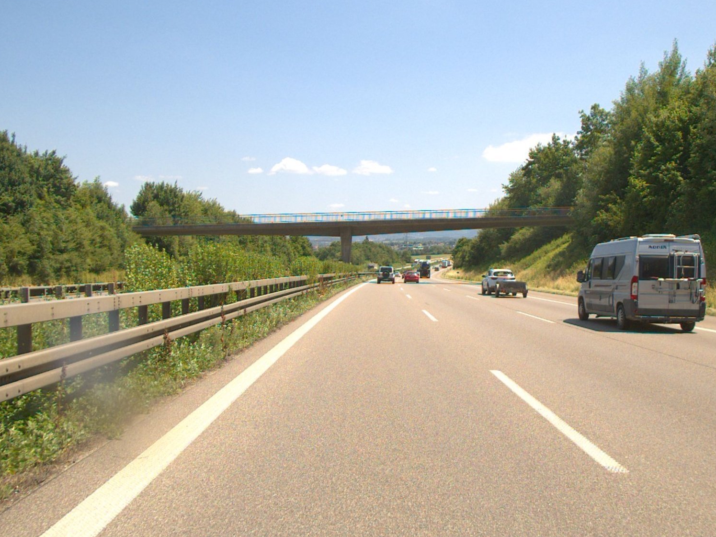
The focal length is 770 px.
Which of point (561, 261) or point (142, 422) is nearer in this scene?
point (142, 422)

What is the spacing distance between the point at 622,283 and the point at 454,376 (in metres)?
12.1

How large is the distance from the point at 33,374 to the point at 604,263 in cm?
1915

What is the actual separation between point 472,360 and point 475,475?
7.09 meters

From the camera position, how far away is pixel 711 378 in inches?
432

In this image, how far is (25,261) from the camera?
182 ft

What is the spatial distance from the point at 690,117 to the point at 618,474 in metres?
56.3

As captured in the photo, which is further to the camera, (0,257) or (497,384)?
(0,257)

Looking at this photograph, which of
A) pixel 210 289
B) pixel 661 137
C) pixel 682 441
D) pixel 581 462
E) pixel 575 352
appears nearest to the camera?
pixel 581 462

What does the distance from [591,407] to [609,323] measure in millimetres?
14394

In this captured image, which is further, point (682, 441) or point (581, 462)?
point (682, 441)

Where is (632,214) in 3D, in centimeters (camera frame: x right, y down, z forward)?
(2250, -419, 6248)

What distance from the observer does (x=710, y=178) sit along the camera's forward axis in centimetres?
4853

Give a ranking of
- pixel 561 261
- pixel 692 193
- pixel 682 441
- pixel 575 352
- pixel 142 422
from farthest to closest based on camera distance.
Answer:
pixel 561 261 → pixel 692 193 → pixel 575 352 → pixel 142 422 → pixel 682 441

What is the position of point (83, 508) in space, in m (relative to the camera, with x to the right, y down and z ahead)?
(-1.69, 1.41, 4.85)

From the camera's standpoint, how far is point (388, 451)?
6.45 meters

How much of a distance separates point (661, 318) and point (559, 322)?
333 cm

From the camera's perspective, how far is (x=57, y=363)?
7447mm

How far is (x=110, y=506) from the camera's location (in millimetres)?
4917

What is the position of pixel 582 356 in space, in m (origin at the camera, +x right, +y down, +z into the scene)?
(4.00, 1.49, 13.66)

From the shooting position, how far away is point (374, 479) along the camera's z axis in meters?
5.63

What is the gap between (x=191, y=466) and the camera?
5890mm

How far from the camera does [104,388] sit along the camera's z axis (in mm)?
8416
